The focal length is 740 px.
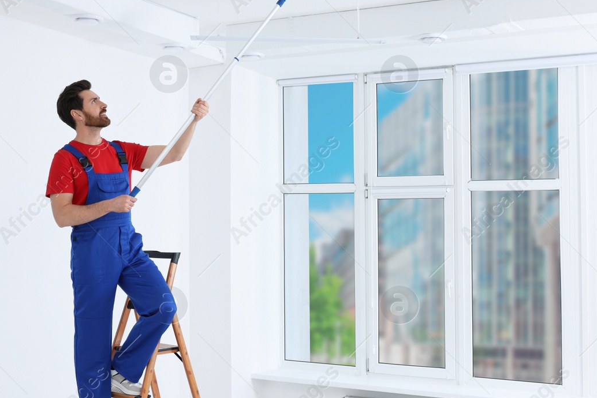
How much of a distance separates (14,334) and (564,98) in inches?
132

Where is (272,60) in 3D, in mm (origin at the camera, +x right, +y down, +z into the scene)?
(-159, -859, 4554)

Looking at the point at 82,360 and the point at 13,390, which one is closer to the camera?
the point at 82,360

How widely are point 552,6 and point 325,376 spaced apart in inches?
104

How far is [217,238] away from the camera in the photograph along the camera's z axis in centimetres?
480

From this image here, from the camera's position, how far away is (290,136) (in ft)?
17.3

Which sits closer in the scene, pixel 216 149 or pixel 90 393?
pixel 90 393

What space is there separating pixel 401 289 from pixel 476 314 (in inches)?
20.0

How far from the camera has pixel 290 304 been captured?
5.26 meters

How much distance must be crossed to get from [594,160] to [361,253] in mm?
1577

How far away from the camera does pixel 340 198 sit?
510 cm

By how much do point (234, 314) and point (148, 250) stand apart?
2.33 feet

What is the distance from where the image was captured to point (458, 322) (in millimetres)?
4678

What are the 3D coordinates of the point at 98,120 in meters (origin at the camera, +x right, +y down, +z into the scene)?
(-0.84, -0.33, 3.07)

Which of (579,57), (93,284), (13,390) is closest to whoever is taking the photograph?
(93,284)

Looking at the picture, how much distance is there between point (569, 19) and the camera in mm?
3732

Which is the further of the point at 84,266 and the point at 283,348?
the point at 283,348

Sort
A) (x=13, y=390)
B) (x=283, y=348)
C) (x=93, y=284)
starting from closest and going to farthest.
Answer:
(x=93, y=284) → (x=13, y=390) → (x=283, y=348)

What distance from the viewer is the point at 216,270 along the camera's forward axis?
4.79m

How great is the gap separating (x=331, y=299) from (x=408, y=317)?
0.56m

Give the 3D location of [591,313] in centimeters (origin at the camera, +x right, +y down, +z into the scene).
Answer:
(171, 67, 435)

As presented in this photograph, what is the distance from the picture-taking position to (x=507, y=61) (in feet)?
14.8

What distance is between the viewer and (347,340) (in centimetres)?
506
